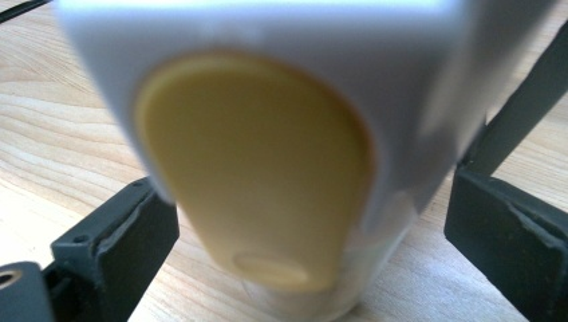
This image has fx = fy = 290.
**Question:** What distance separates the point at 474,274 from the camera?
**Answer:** About 13.3 cm.

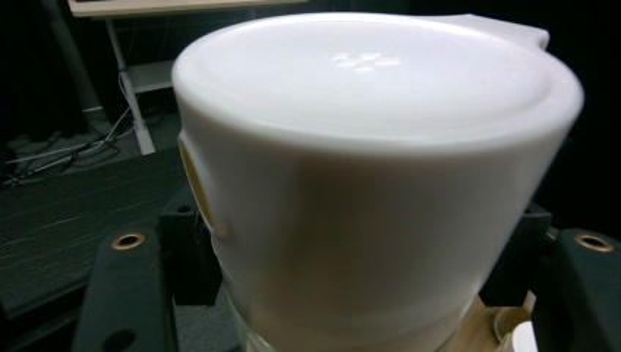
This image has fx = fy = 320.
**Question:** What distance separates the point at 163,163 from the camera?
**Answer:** About 57.2 cm.

